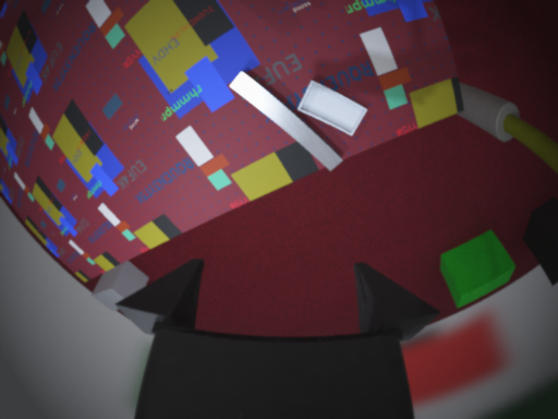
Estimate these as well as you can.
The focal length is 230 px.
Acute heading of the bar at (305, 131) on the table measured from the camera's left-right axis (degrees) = 41
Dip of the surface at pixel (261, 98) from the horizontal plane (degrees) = 0
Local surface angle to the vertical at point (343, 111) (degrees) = 90
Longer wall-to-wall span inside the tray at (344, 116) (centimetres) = 9.4
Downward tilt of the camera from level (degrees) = 52
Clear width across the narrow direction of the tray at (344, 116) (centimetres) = 4.7
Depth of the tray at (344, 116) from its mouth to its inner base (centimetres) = 0.9
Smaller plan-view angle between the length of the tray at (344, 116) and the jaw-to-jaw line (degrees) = 22
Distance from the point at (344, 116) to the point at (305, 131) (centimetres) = 7.2
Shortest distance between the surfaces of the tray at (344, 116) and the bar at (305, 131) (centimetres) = 0.8
